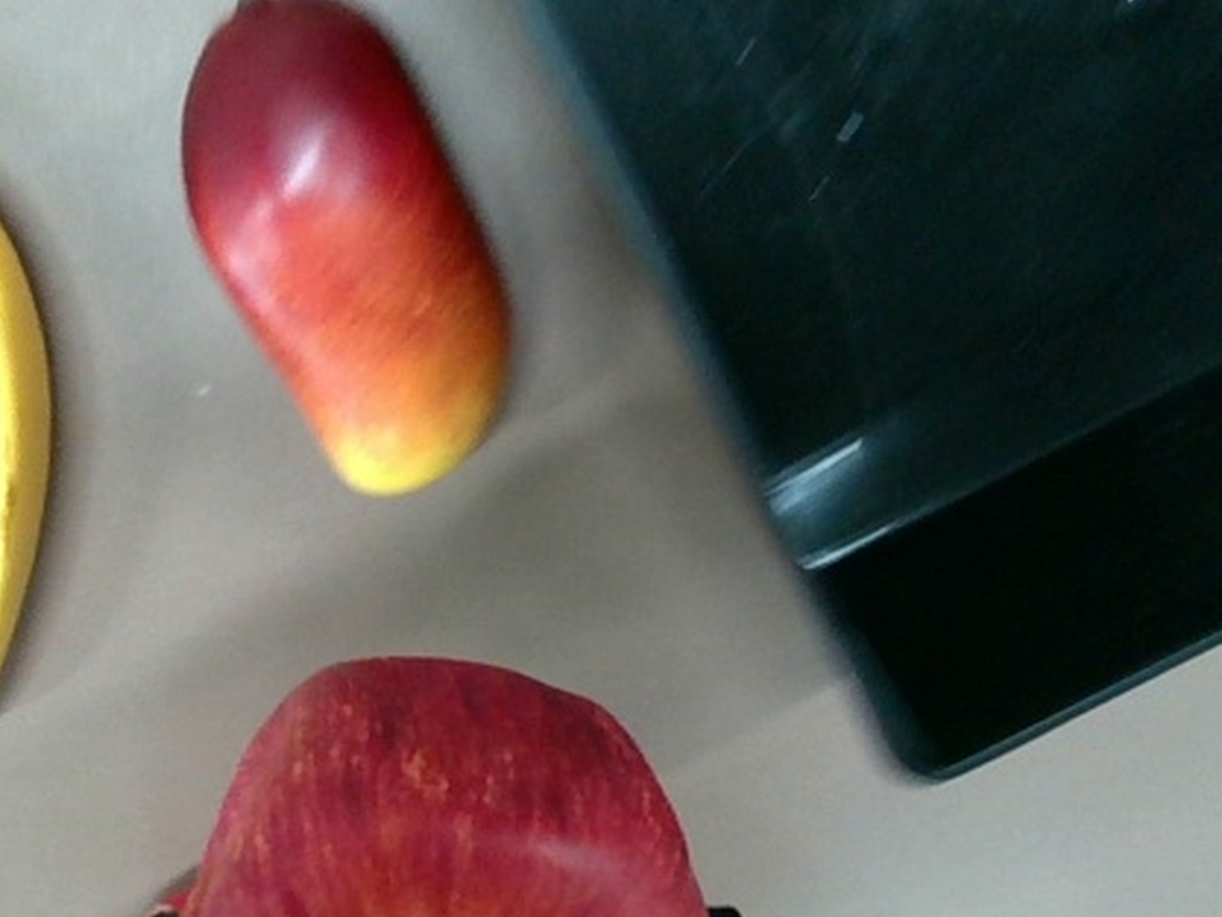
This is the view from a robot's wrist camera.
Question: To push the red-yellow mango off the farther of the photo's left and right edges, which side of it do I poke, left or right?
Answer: left

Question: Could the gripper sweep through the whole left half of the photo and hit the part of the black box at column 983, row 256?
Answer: no

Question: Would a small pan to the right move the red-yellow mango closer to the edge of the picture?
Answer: yes

